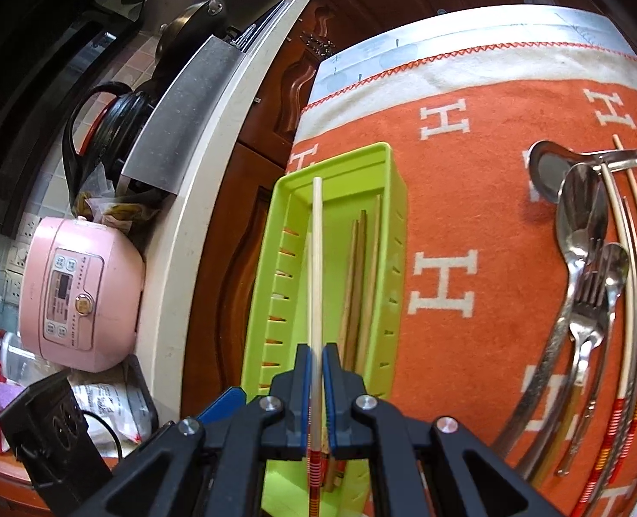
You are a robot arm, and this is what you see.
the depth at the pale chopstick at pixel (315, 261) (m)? about 0.135 m
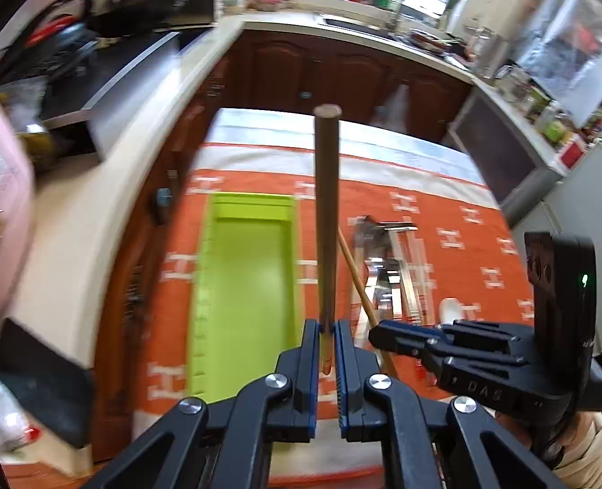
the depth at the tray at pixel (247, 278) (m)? about 0.342 m
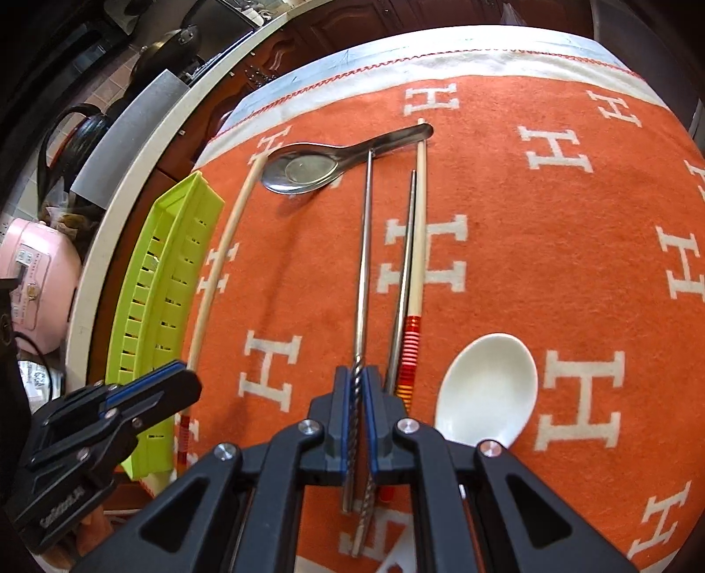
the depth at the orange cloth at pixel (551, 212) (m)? about 0.109 m
